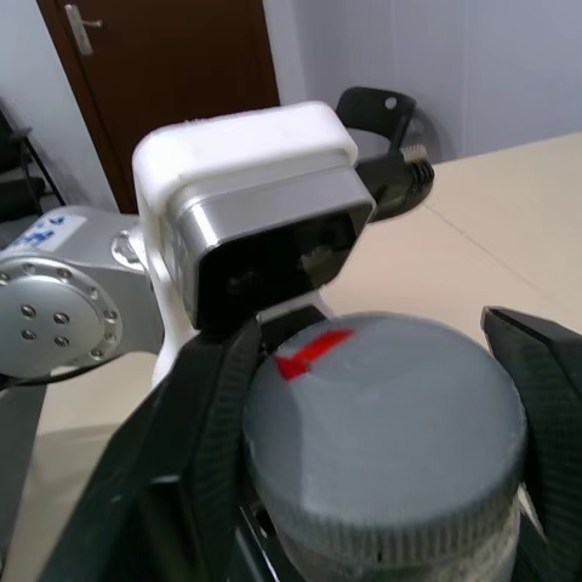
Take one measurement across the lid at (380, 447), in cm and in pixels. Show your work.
Physical size: about 4.3 cm
Edge pixels: (246, 447), (525, 447)
Size in pixels = 525 - 246 = 279 px
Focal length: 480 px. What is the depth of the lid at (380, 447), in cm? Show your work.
Depth = focal length * physical size / size in pixels = 480 * 4.3 / 279 = 7.4 cm
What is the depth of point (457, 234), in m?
0.51
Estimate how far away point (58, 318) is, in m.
0.19
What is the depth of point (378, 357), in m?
0.09
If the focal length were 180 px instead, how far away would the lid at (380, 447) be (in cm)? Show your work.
Depth = focal length * physical size / size in pixels = 180 * 4.3 / 279 = 2.8 cm
